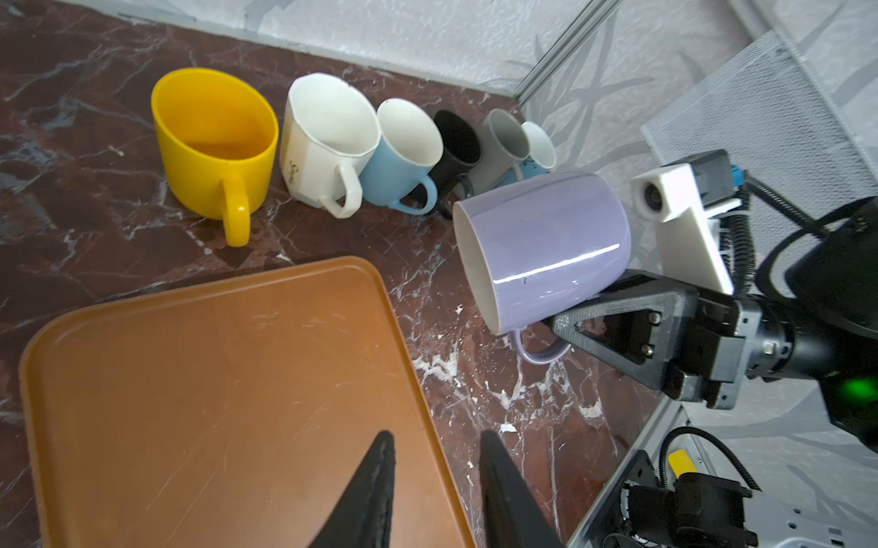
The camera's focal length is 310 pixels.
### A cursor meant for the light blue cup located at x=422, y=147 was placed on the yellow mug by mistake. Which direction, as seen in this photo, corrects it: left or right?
right

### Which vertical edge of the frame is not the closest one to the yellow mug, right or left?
right

